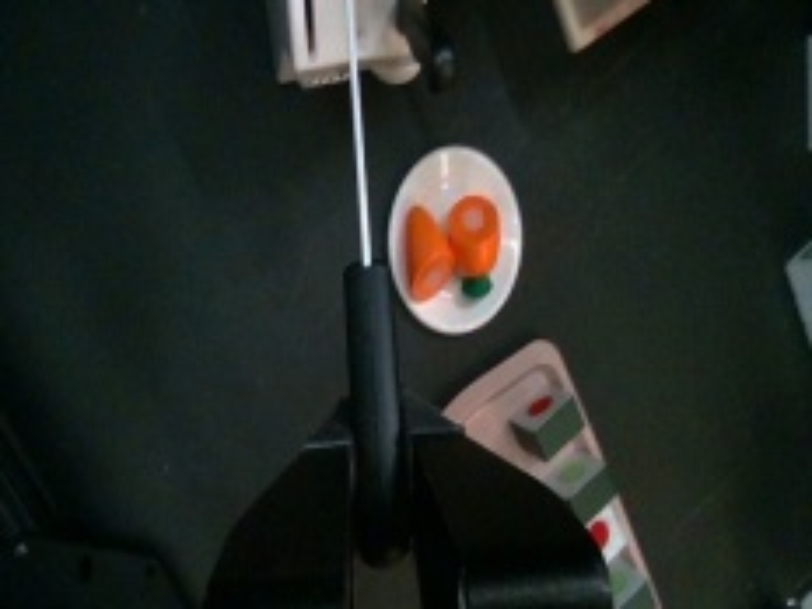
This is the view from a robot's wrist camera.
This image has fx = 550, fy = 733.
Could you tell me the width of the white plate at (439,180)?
That'd be about 9.4 centimetres.

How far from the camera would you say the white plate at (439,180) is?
Estimated at 37.9 centimetres.

